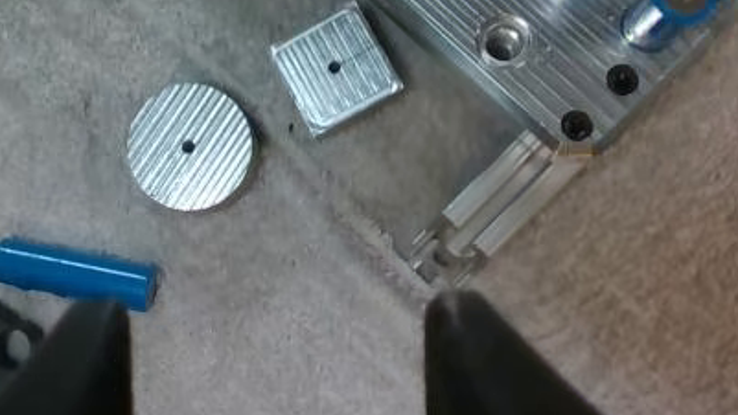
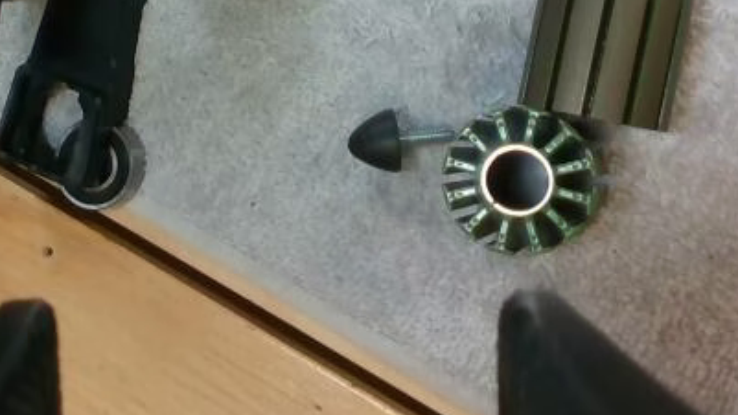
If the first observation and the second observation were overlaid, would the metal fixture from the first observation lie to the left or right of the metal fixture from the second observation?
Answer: left
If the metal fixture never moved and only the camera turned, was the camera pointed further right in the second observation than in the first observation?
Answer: no
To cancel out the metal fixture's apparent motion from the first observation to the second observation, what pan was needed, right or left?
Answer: right
